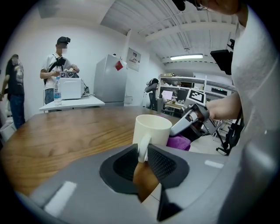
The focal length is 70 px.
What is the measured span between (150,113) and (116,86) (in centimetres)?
100.2

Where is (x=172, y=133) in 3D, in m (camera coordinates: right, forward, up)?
(0.088, 0.175, -0.066)

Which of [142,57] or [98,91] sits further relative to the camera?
[142,57]

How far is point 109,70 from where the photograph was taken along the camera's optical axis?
3.265ft

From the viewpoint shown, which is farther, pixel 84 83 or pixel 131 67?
pixel 131 67

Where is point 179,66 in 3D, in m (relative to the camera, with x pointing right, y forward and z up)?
(2.018, 2.864, 2.434)

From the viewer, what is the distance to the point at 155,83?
54.27 inches

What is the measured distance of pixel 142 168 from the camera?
12.5 centimetres

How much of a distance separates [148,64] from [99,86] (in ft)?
6.482

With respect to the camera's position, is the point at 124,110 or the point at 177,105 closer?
the point at 124,110

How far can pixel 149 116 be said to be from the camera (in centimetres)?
16.2

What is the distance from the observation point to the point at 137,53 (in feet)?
5.641

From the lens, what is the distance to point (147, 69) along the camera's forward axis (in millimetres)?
2208

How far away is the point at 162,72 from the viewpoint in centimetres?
326.4

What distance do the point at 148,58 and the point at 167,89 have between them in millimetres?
1702

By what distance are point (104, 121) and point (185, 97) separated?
250.2 cm

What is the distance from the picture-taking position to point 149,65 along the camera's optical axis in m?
2.357

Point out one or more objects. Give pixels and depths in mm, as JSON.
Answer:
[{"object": "mug", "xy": [150, 129], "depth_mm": 114}]
